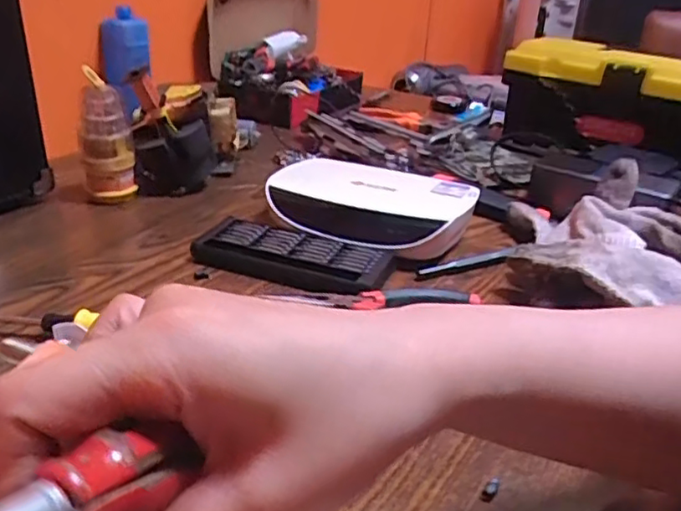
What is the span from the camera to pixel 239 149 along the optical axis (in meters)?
0.71

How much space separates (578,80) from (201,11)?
0.48 metres

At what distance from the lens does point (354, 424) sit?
16.0cm

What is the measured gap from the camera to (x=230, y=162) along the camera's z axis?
697mm

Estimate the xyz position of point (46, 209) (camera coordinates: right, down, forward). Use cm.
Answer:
(-27.7, -4.3, 58.7)

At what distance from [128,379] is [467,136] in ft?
2.20

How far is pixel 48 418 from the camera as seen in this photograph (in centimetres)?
13.5

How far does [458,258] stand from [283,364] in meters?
0.39

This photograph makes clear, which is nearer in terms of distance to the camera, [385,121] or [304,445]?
[304,445]

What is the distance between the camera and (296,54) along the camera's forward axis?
3.049ft

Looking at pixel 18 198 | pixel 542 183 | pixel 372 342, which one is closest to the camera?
pixel 372 342

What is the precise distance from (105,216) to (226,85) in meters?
0.35

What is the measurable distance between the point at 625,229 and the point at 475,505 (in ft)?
0.97

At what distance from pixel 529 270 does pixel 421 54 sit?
212.8 cm

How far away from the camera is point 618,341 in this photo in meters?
0.22

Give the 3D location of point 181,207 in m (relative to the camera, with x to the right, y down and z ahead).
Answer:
(-0.153, -0.046, 0.604)

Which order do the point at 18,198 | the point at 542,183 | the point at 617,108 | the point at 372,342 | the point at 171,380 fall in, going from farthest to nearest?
the point at 617,108
the point at 542,183
the point at 18,198
the point at 372,342
the point at 171,380

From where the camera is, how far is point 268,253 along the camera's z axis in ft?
1.65

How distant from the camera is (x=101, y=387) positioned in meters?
0.14

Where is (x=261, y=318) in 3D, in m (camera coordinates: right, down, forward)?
(-0.020, 0.016, 0.158)

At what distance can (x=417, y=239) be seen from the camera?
502mm

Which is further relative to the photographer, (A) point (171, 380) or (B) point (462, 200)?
(B) point (462, 200)

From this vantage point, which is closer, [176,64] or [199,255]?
[199,255]
